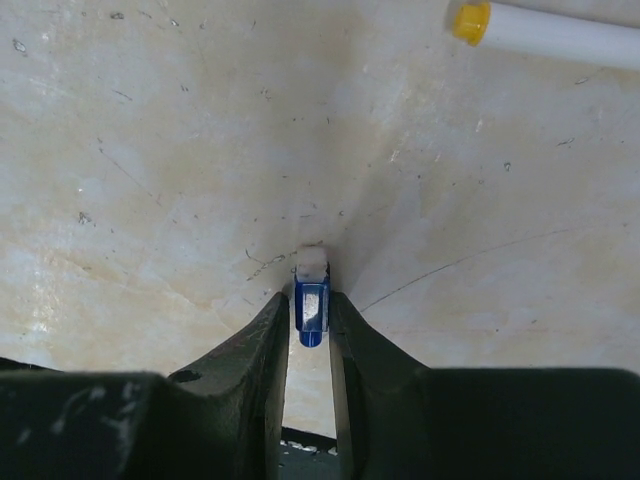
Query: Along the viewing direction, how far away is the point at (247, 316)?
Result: 0.155 meters, roughly.
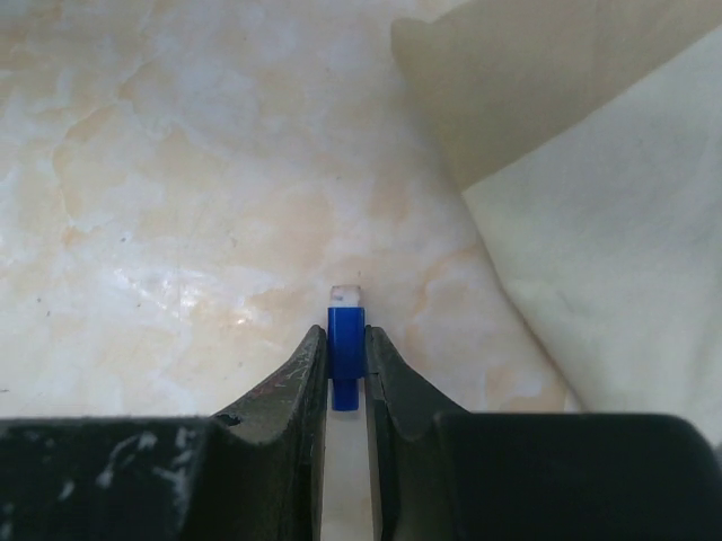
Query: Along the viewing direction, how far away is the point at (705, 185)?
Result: 0.144 meters, roughly.
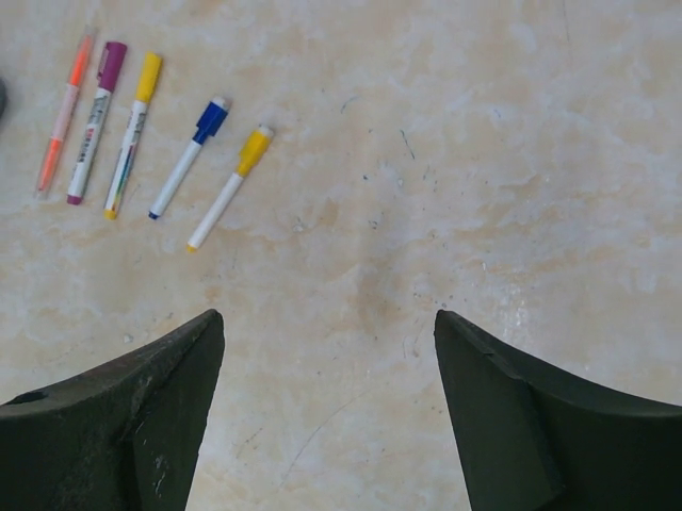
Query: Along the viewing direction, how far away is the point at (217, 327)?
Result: 0.142 meters, roughly.
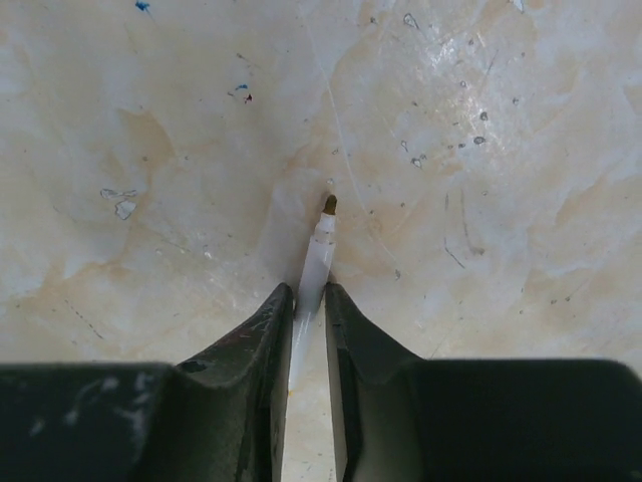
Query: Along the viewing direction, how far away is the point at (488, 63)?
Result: 0.117 meters, roughly.
